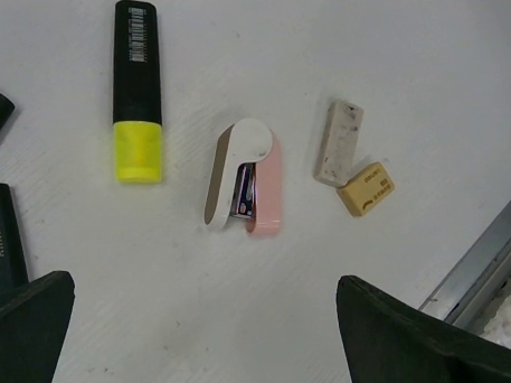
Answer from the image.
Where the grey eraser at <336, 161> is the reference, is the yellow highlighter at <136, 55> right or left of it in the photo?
left
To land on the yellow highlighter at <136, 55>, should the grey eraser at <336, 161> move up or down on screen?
up
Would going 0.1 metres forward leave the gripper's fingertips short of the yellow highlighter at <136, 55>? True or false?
true
